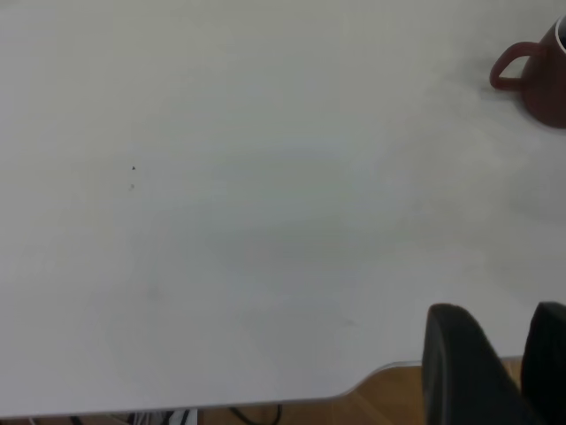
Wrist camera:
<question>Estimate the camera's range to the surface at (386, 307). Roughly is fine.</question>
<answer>I'd say 48 centimetres.</answer>
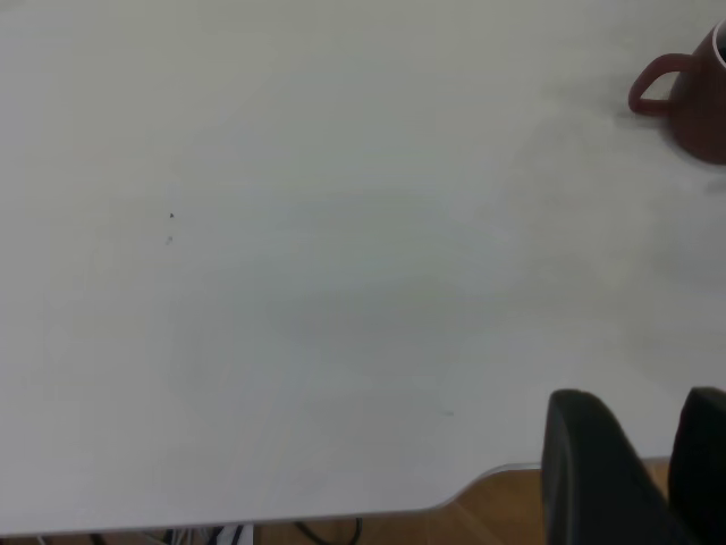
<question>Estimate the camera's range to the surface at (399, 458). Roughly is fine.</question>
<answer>I'd say 47 centimetres.</answer>
